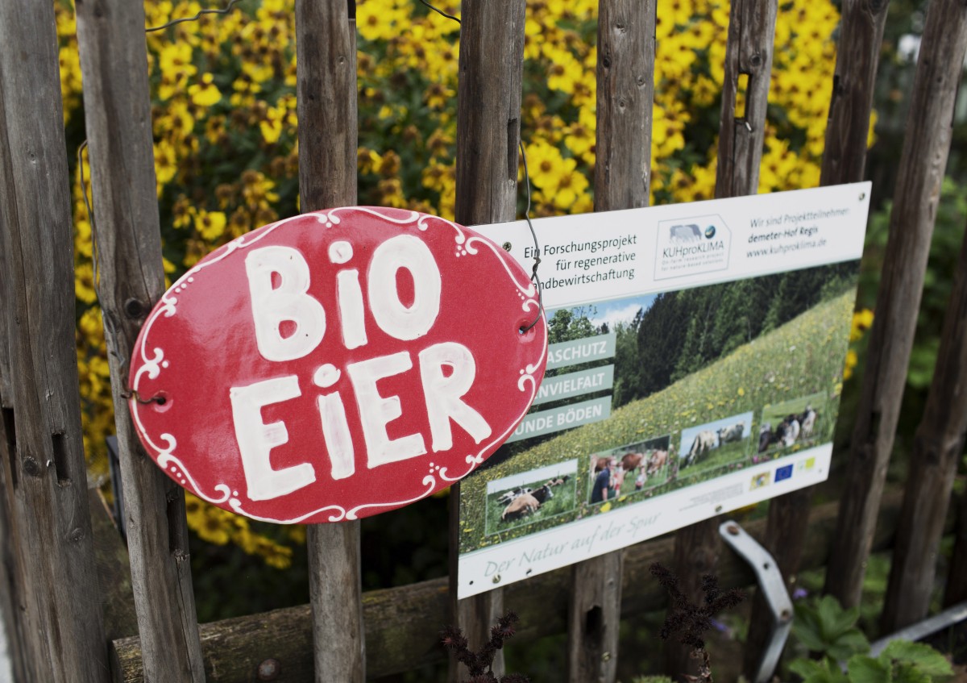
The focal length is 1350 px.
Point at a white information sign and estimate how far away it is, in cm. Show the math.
Location: (669, 374)
Endpoints: (458, 592), (857, 183)
Size in the image = sqrt((857 - 458)^2 + (592 - 183)^2) = 571 px
Physical size: about 50.3 cm
Depth = focal length * physical size / size in the image = 1350 * 50.3 / 571 = 118.9 cm
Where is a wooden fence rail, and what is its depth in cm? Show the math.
Location: (430, 601)
Endpoints: (117, 676), (952, 526)
Size in the image = sqrt((952 - 117)^2 + (676 - 526)^2) = 848 px
Physical size: about 75.9 cm
Depth = focal length * physical size / size in the image = 1350 * 75.9 / 848 = 120.8 cm
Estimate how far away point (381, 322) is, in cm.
98.8
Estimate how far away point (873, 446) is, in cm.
139.7
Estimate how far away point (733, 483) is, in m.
1.282
